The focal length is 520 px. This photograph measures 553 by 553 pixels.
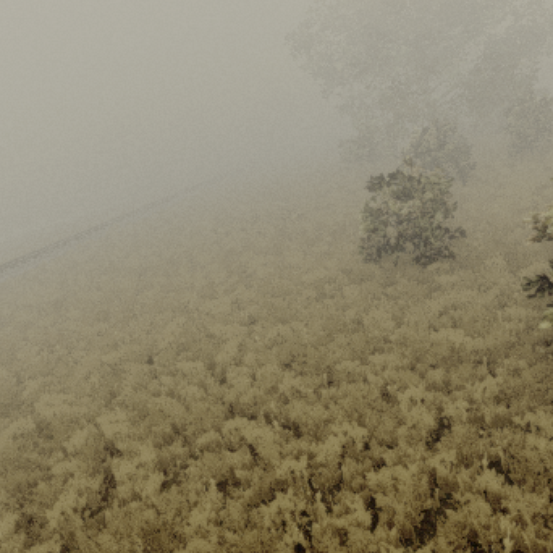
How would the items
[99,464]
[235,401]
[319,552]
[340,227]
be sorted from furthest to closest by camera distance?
[340,227], [235,401], [99,464], [319,552]

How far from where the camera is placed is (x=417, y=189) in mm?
14591

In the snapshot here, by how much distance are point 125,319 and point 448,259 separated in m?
9.58

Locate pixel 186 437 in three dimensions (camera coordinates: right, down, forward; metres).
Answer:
(-1.68, 2.90, 9.41)

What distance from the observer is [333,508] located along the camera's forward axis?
271 inches

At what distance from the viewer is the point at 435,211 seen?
14486 millimetres

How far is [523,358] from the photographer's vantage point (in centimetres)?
954

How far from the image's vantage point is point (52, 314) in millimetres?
18475

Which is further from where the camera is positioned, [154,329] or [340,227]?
[340,227]

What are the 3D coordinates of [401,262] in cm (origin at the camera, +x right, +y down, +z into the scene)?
(345, -43, 1553)

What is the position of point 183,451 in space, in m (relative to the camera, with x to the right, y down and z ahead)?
(-1.64, 2.98, 8.88)

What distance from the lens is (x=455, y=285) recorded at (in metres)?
13.2

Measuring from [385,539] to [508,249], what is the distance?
10.2m

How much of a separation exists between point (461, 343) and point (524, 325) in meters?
1.57

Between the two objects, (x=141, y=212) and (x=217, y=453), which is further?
(x=141, y=212)

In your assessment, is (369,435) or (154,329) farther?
(154,329)

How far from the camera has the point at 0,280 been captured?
28251 mm

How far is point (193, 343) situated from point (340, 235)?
9018 millimetres

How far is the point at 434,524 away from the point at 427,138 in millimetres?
20367

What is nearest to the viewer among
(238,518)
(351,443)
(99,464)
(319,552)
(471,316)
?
(319,552)

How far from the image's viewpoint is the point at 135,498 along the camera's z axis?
791cm

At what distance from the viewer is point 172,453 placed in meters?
8.86

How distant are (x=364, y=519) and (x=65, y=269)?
23.6m
